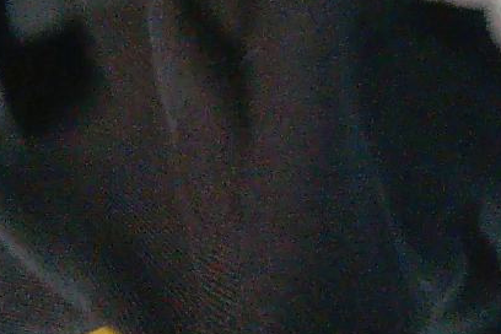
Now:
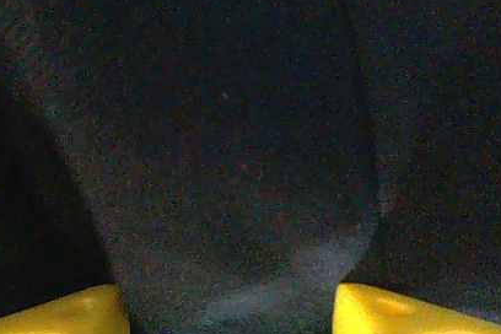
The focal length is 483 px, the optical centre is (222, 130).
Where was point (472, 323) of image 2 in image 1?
on the gripper
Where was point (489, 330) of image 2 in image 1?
on the gripper
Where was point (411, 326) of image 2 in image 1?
on the gripper
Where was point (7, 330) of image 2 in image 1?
on the gripper
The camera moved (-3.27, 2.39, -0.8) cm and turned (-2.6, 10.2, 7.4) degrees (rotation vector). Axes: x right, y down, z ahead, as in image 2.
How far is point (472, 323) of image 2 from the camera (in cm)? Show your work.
Match in image 1: it moves with the camera, so can't triangulate
Depth: about 7.2 cm
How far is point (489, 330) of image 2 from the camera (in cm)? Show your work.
Match in image 1: it moves with the camera, so can't triangulate
Depth: about 7.0 cm
